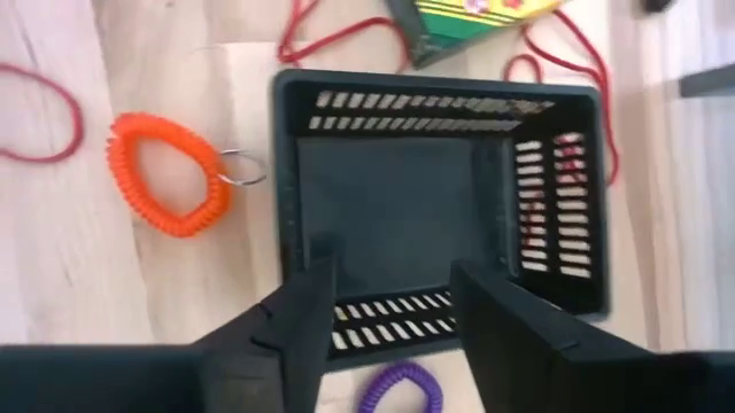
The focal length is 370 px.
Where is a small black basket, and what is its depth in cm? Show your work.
Location: (436, 86)
Edge pixels: (435, 77), (447, 350)
Apparent span = √((447 − 435)² + (350 − 77)²) = 273 px
Physical span ≈ 11.2 cm
Depth = focal length × physical span ÷ apparent span = 370 × 11.2 ÷ 273 = 15.2 cm
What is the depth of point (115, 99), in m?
0.164
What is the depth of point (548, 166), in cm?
20.2
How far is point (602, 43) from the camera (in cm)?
24.4
